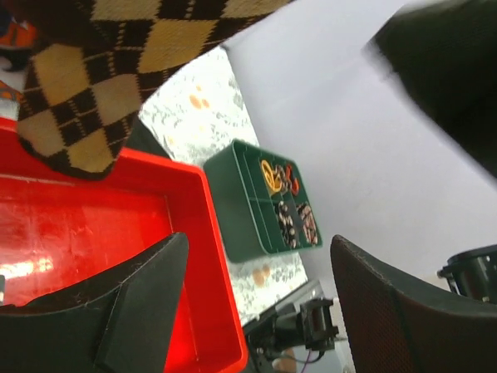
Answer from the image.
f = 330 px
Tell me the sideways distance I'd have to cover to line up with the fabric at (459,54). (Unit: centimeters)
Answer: It's 7.2 centimeters right.
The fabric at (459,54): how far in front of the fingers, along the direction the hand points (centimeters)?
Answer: About 3.1 centimeters, forward only.
